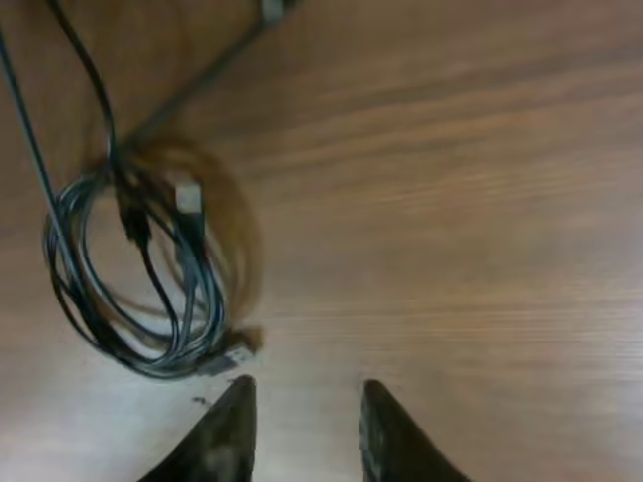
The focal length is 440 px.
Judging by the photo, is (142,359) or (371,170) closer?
(371,170)

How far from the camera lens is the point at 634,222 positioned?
0.151m

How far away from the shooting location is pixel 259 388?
23.8 cm

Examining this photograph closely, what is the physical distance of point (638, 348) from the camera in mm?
163

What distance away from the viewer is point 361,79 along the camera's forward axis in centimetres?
16.8

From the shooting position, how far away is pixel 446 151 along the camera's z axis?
166 millimetres

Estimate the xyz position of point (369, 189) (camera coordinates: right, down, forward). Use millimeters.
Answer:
(20, -21, 181)

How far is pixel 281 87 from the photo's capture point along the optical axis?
0.181 meters

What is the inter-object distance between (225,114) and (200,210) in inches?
1.92

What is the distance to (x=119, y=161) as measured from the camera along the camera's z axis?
22.1 centimetres

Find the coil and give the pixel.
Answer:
(142, 289)

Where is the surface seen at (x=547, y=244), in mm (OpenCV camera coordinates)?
(84, 1, 164)

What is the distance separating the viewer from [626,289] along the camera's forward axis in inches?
6.25

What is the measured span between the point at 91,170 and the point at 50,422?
0.219 m

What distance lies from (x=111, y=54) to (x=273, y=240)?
0.390 feet

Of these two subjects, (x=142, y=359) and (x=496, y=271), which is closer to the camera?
(x=496, y=271)

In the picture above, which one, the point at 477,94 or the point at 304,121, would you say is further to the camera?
the point at 304,121

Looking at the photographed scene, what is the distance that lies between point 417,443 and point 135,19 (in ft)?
0.688
